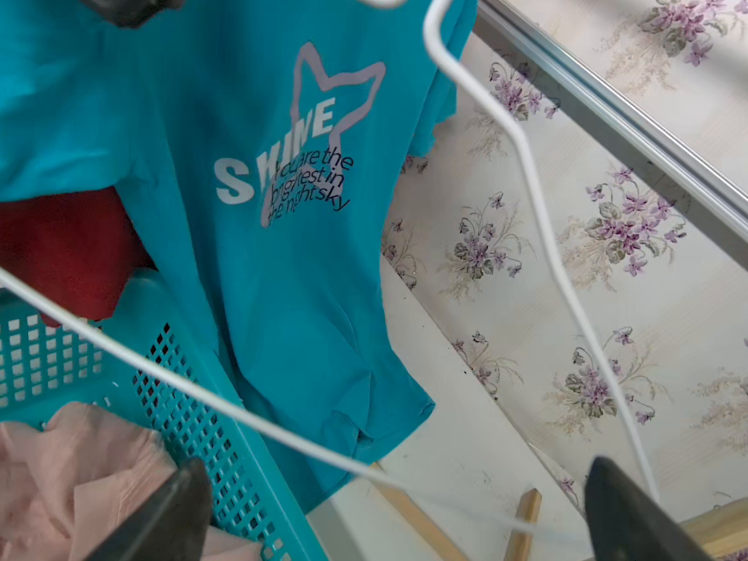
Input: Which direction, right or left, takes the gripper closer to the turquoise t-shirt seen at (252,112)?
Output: left
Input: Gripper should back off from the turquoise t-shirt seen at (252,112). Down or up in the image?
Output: down
